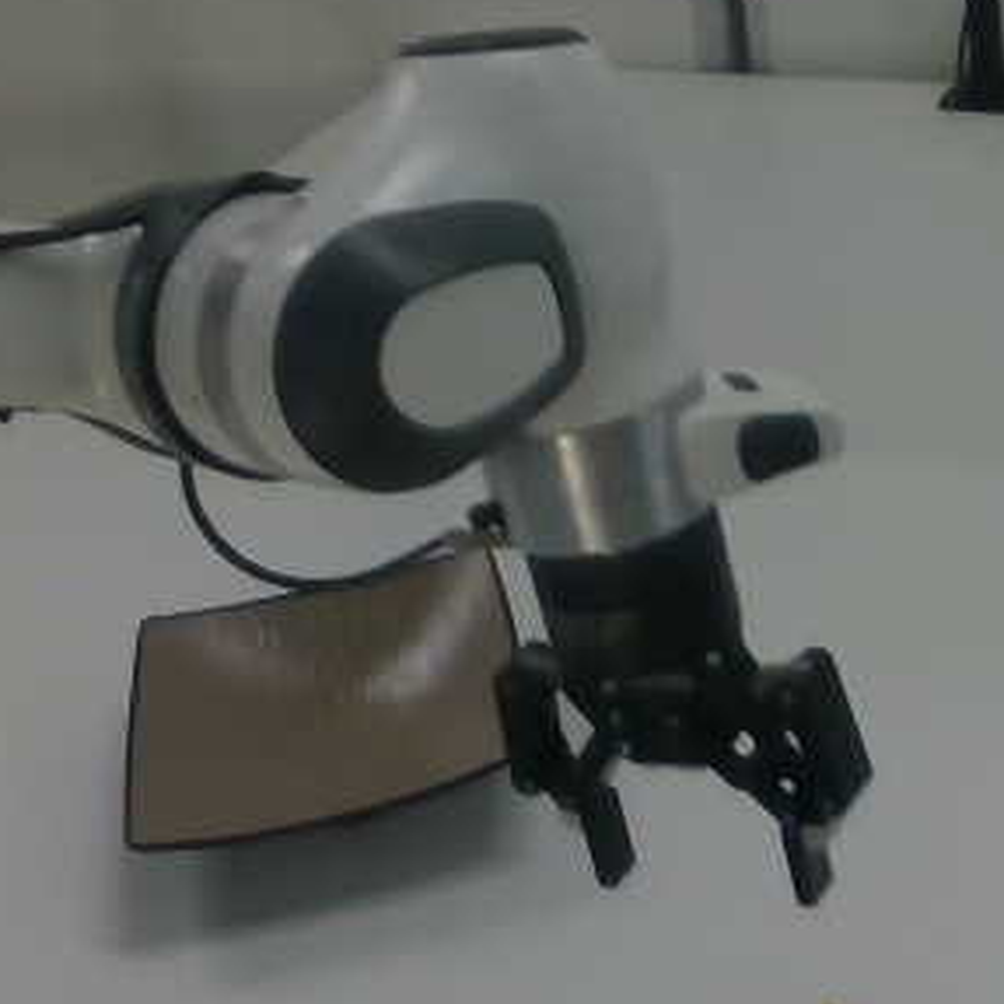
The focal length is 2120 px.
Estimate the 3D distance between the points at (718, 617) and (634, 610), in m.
0.036
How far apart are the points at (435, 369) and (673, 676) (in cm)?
19.0
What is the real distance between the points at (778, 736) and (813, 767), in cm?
3.4
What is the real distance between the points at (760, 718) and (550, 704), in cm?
8.7
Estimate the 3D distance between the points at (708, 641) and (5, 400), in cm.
26.0
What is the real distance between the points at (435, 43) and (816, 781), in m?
0.300
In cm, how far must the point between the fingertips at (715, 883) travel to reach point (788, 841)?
5.6
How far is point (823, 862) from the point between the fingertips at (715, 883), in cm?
5.9
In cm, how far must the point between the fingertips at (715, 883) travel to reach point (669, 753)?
6.9
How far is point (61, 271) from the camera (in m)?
0.707
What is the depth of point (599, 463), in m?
0.738
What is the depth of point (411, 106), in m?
0.689
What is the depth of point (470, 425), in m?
0.672
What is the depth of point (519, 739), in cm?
85.1
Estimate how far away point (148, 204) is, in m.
0.739
